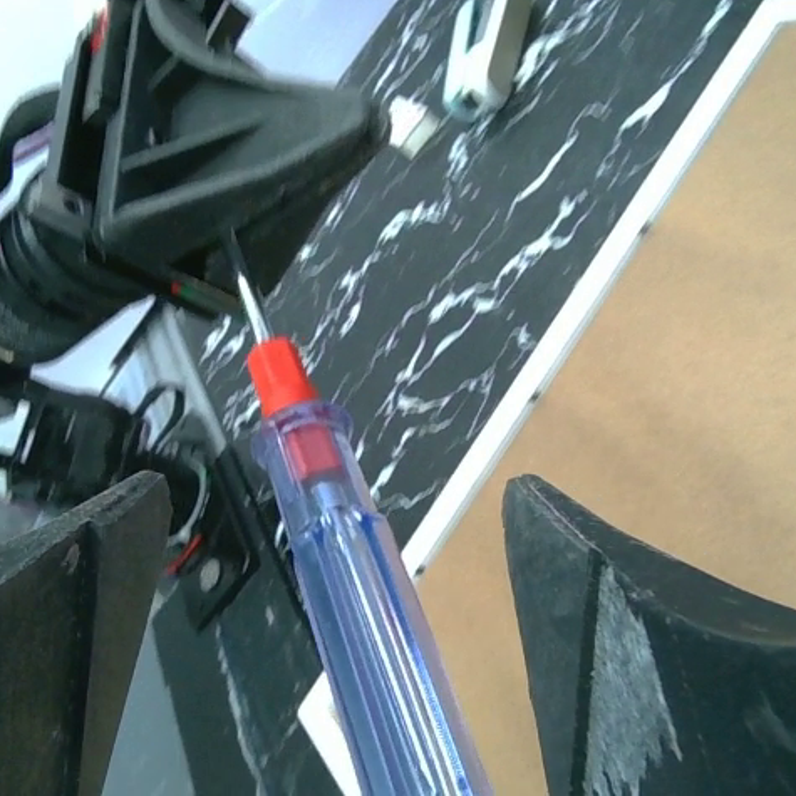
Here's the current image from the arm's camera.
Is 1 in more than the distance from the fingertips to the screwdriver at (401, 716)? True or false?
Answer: False.
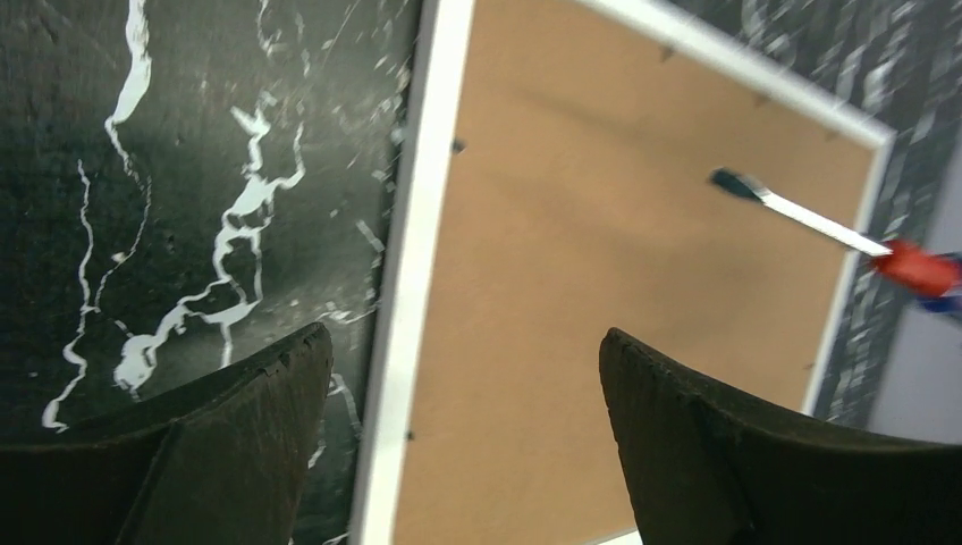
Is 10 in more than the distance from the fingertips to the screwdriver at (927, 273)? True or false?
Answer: True.
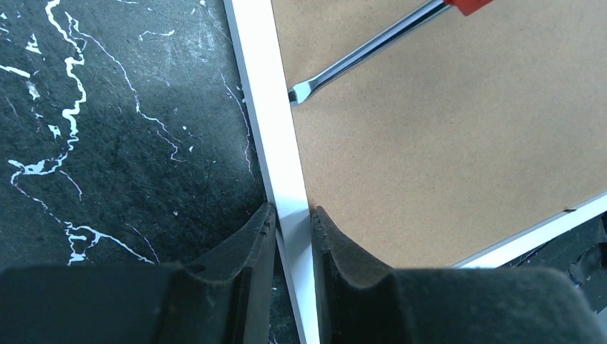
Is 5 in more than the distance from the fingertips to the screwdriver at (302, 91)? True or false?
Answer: True.
